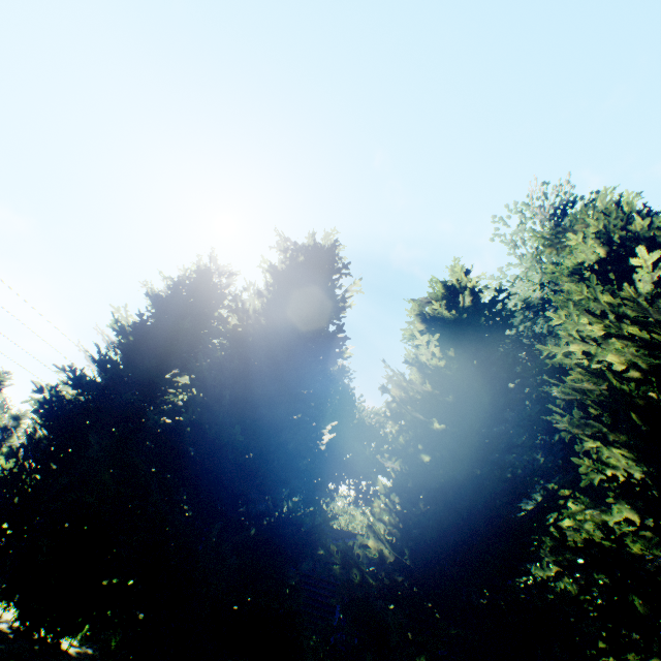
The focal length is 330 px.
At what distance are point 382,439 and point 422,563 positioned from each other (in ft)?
8.10

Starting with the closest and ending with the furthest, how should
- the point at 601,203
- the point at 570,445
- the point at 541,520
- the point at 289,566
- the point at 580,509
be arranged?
the point at 541,520
the point at 289,566
the point at 580,509
the point at 601,203
the point at 570,445

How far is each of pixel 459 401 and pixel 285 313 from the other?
18.2 feet

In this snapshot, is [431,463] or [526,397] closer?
[431,463]

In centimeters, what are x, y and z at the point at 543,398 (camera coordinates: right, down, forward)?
(1037, 329, 1606)

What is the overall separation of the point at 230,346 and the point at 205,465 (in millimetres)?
2937

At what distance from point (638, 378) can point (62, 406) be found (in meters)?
13.6

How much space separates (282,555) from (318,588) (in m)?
9.91

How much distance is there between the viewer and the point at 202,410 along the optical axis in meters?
7.78

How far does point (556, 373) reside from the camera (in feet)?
54.5

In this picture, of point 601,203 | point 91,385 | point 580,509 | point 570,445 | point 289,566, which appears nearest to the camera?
point 289,566

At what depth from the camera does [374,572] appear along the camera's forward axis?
20.9 feet

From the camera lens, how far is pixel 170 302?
38.5 ft

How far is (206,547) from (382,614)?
305cm

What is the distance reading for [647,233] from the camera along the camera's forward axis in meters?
9.19

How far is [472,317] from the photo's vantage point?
9.78m

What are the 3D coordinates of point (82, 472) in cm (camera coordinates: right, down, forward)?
(-652, 373, 867)

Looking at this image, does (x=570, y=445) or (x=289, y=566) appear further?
(x=570, y=445)

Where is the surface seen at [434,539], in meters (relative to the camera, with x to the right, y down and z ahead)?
(1.87, 3.76, 5.95)

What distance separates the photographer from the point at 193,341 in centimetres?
1162

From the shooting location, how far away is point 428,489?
658 centimetres

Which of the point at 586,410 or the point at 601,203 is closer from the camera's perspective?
the point at 586,410

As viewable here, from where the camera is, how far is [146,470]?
7.66 metres
